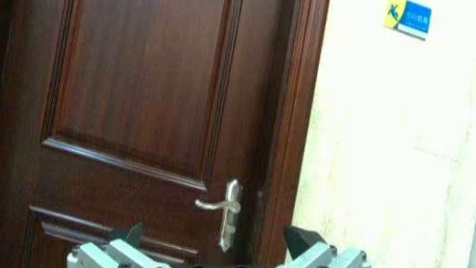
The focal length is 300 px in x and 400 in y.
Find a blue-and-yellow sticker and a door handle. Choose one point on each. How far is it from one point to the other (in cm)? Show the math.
Blue-and-yellow sticker: pixel (407, 16), depth ≈ 72.0 cm
Door handle: pixel (229, 205), depth ≈ 74.4 cm
Offset across the image ≈ 55.3 cm
Depth offset = 74.4 - 72.0 = 2.4 cm
Distance = √(offset across the image² + depth offset²) = √(55.3² + 2.4²) = 55.4 cm
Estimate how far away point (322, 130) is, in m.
0.70
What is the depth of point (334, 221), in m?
0.70
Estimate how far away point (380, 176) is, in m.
0.71
